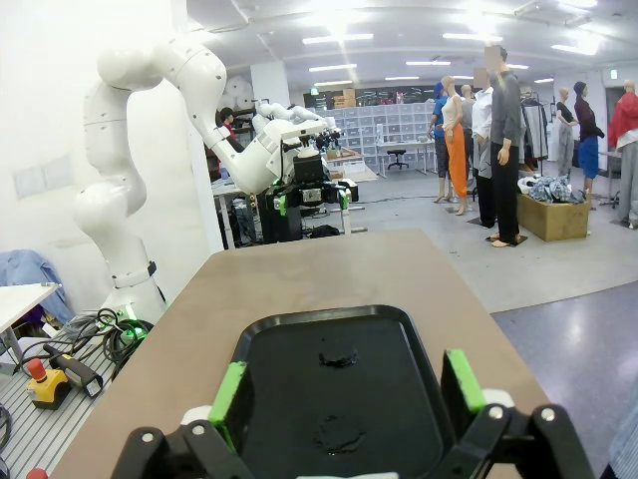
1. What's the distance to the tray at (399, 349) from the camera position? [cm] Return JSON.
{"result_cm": 45.4}
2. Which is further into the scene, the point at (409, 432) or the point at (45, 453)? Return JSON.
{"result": "point at (45, 453)"}
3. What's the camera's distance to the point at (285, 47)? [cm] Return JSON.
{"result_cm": 485.3}
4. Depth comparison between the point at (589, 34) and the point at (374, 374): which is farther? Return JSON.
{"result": "point at (589, 34)"}
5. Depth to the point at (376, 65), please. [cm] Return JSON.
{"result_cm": 525.9}
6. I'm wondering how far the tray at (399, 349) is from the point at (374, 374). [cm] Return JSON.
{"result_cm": 5.7}
